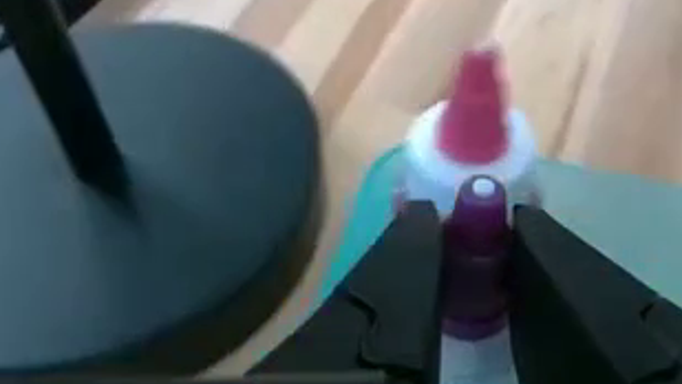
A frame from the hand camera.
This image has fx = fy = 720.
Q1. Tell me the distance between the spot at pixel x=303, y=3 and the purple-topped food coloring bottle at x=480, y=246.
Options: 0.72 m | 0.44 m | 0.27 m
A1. 0.27 m

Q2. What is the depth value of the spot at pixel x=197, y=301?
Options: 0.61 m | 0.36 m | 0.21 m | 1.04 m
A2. 0.21 m

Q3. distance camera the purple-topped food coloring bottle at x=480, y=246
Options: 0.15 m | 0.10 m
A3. 0.10 m

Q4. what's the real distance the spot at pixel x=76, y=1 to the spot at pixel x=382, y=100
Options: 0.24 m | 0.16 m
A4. 0.16 m

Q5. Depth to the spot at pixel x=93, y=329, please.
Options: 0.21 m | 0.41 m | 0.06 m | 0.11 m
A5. 0.21 m

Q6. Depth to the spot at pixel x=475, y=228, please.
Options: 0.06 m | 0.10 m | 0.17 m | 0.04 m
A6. 0.10 m

